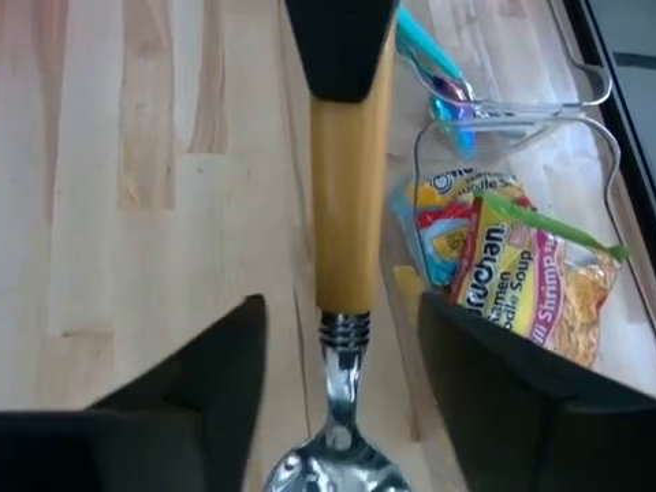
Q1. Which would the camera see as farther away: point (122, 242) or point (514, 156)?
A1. point (514, 156)

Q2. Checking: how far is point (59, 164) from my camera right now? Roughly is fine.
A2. ~13 inches

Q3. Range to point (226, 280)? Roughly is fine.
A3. ~13 inches

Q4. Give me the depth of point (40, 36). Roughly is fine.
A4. ~14 inches

